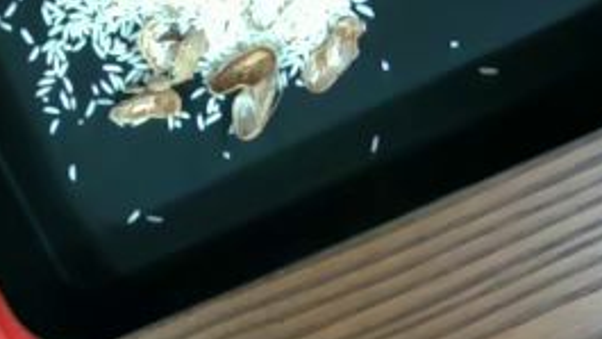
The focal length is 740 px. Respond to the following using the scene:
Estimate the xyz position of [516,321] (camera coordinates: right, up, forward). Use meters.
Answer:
(0.080, -0.059, 0.305)

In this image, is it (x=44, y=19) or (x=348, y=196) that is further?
(x=348, y=196)

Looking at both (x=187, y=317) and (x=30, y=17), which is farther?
(x=187, y=317)

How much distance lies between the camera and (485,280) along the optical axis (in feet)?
0.984

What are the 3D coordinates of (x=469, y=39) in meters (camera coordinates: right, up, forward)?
(0.056, 0.044, 0.279)

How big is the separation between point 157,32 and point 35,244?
0.300ft

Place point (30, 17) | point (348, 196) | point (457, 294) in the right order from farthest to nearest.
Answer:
point (457, 294), point (348, 196), point (30, 17)

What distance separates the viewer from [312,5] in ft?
0.874

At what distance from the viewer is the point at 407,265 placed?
11.62 inches

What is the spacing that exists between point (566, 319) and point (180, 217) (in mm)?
153

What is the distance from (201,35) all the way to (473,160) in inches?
4.02

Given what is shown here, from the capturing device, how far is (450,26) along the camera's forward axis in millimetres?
277

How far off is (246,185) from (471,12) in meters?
0.097

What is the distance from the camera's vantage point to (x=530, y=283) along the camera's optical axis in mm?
302

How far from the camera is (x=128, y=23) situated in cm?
26.0

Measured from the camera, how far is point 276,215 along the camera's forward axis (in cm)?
28.0

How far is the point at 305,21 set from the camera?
26.7 centimetres

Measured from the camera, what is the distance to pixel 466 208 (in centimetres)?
29.4

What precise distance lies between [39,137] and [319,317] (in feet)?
0.422

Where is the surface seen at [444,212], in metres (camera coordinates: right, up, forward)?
(0.051, -0.017, 0.293)

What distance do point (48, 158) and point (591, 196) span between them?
0.657 ft

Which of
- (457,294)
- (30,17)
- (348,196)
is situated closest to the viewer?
(30,17)

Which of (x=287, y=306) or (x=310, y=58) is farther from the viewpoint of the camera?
(x=287, y=306)
